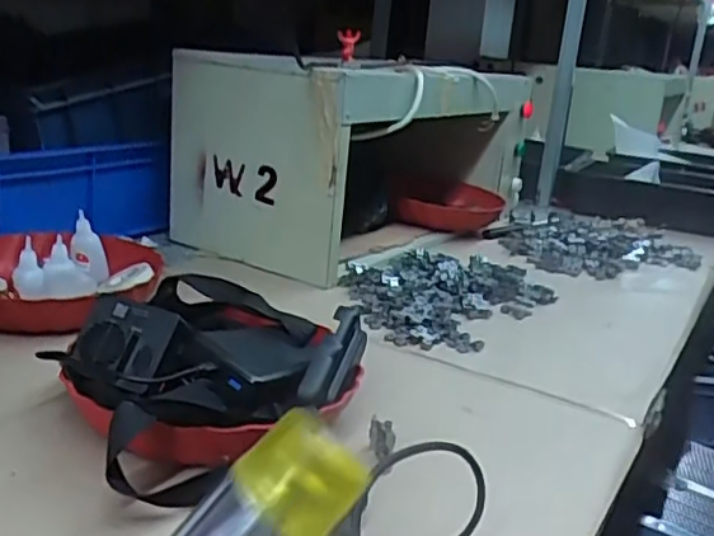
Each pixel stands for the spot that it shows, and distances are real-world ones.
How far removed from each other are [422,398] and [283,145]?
1.595 feet

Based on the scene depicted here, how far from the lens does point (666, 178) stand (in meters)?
1.631

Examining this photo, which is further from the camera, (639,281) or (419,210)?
(419,210)

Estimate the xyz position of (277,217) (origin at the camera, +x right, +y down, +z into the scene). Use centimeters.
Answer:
(-11.2, -7.1, 104.1)

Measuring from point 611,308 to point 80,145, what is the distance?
31.21 inches

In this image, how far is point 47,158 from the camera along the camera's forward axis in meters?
1.004

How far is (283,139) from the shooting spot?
1.038 metres

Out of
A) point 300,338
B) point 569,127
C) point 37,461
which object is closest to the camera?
point 37,461

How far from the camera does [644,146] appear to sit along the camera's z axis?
2.175 metres

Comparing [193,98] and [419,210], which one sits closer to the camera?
[193,98]

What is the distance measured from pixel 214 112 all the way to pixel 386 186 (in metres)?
0.306

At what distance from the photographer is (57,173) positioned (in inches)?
40.71

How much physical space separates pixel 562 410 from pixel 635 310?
401 millimetres

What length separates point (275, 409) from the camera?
571 mm

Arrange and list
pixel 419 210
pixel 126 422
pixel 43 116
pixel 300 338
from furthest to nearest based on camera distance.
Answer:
pixel 419 210 > pixel 43 116 > pixel 300 338 > pixel 126 422

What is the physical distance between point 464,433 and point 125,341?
30.3cm

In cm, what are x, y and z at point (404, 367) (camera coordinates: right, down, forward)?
(4.9, 10.3, 76.5)

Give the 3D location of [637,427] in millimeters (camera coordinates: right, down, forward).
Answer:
(263, 150, 694)

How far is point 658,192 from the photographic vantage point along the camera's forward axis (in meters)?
1.596

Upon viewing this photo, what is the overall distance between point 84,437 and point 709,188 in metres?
1.445

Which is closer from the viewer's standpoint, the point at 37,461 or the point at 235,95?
the point at 37,461

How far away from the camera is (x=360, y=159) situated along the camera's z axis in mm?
1126

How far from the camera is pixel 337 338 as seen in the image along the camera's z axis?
2.062 ft
